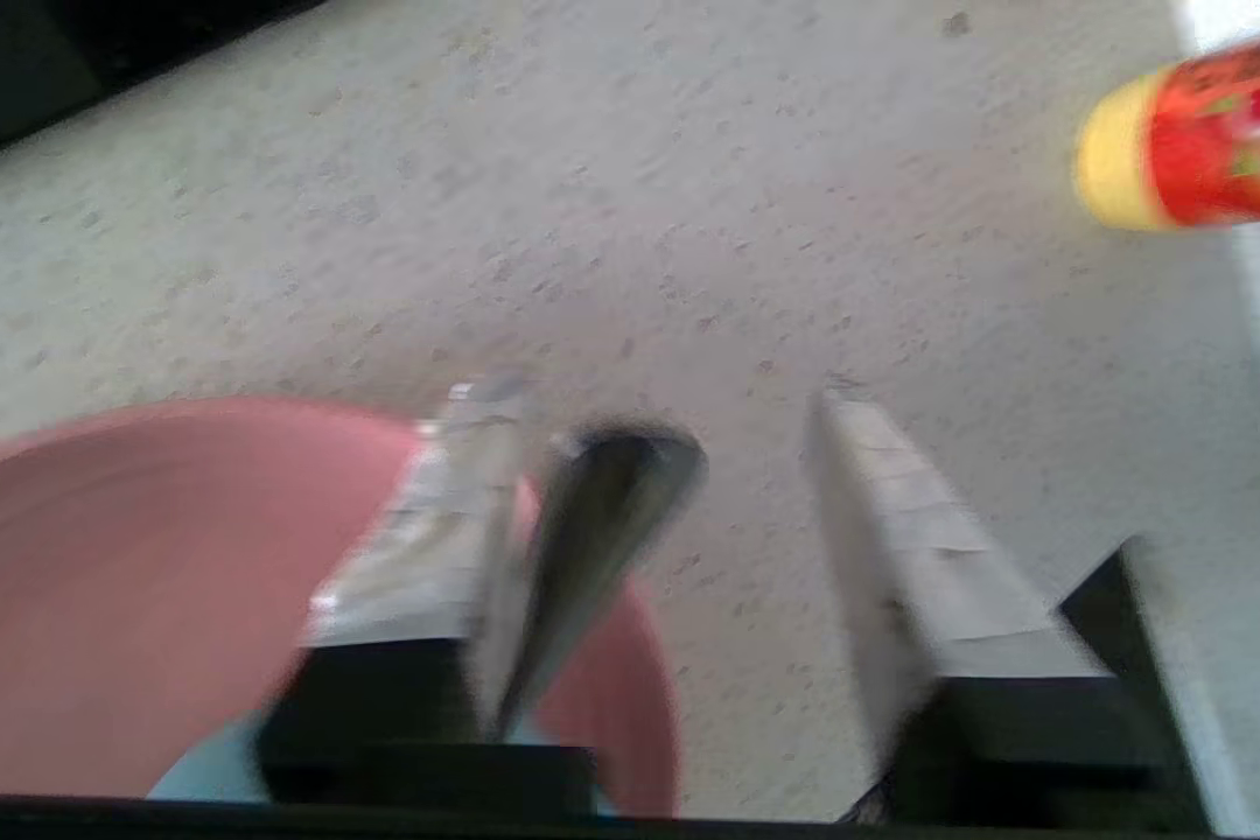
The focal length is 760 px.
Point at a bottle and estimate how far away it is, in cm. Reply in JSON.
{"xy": [1211, 144], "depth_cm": 22.7}
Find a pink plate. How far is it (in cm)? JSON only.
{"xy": [86, 573], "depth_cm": 15.9}
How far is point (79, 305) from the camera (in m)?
0.156
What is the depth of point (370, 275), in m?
0.178
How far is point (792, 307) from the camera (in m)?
0.226
